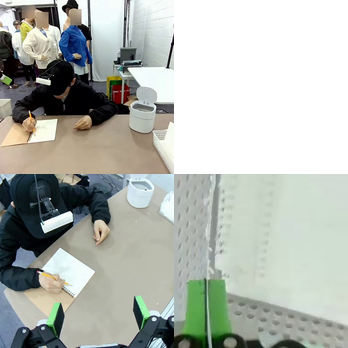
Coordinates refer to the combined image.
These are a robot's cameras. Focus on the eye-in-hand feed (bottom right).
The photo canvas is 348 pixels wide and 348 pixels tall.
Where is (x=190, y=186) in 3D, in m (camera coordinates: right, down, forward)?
(-0.048, -0.051, 0.220)

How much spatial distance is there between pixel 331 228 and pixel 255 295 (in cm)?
9.6

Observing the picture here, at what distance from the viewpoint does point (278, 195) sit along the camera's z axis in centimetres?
25.2

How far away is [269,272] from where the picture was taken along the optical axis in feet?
0.967

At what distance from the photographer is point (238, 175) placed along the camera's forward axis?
0.247 meters

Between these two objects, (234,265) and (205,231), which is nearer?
(205,231)

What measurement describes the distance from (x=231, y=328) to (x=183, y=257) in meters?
0.131

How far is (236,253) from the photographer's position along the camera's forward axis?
0.939 feet

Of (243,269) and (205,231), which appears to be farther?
(243,269)

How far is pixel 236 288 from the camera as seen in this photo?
0.306 metres

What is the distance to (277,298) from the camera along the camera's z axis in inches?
12.10

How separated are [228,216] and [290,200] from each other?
0.173 feet

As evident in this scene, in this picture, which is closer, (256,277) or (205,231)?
(205,231)

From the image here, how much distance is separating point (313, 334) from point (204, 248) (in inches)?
4.82

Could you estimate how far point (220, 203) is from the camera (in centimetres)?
26.4

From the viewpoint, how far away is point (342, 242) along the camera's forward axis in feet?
0.867

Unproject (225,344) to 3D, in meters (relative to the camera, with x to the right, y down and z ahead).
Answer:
(-0.012, 0.028, 0.107)
